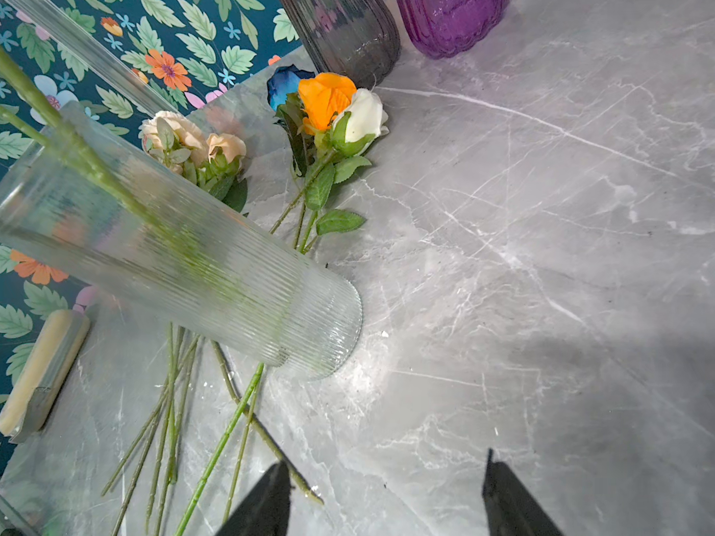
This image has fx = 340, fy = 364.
<question>If the goal is clearance from the blue rose, is the correct sideways move for the gripper right or left?</question>
<answer>Right</answer>
<question>quick one: in the image, would the blue rose go down or up to get to the vase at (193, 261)?</question>
<answer>Down</answer>
<question>Should the robot shift its gripper right or left to close the space between the gripper and the vase?</question>
<answer>Left</answer>
<question>Picture the gripper moving 52 millimetres forward the way it points: would its fingertips end up past the vase?</question>
<answer>No</answer>
